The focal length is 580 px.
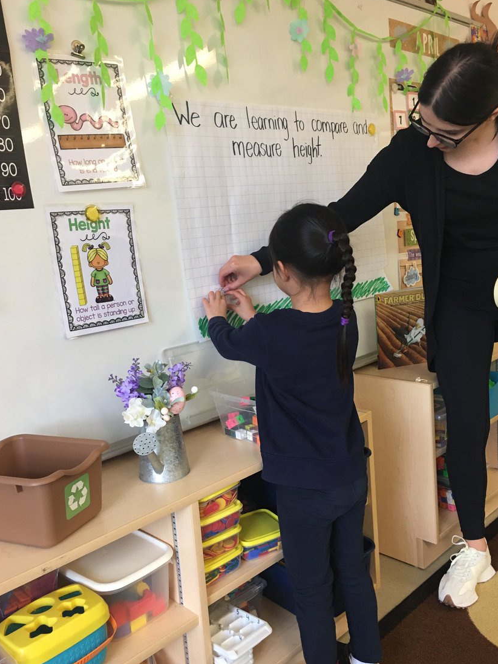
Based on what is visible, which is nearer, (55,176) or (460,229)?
(55,176)

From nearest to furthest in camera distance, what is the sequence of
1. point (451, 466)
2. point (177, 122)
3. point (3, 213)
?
point (3, 213) < point (177, 122) < point (451, 466)

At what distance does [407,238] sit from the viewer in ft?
6.65

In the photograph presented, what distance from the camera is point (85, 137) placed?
1.18 meters

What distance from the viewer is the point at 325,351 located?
1.19m

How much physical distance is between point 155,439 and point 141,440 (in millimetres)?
27

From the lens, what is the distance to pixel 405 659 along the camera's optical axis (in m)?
1.39

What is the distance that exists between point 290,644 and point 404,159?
4.05 feet

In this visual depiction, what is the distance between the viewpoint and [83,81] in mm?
1169

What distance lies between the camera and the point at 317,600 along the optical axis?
1.22 meters

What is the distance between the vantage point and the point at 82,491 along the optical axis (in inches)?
39.1

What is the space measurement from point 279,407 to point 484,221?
0.73m

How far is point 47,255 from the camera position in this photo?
3.76 ft

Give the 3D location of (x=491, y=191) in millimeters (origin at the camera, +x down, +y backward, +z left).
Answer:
(-341, -1424, -589)

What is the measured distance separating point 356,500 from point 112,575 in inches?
20.3

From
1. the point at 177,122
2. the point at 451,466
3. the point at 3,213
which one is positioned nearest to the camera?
the point at 3,213

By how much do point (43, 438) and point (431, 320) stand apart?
3.45 feet

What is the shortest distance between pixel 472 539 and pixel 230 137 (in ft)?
4.23

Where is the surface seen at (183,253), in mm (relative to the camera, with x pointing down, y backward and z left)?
(-183, -1363, 153)

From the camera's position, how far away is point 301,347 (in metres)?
1.17

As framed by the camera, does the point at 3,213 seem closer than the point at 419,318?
Yes

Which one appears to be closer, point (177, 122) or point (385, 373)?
point (177, 122)

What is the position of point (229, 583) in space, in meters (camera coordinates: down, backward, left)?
(0.53, -1.23, 0.04)
